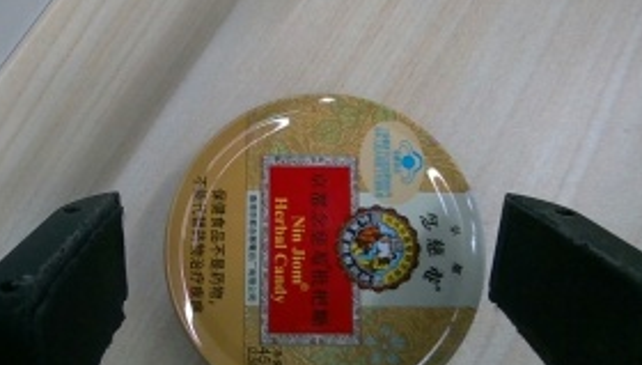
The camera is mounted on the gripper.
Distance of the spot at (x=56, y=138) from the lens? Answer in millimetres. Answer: 130 mm
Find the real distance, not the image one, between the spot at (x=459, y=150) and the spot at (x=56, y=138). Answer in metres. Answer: 0.111 m
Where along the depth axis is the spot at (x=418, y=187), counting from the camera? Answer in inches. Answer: 4.5 in
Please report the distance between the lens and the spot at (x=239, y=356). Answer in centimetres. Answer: 10.2 cm
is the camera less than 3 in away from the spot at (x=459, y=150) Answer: no
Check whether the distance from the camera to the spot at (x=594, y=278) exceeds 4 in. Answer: no
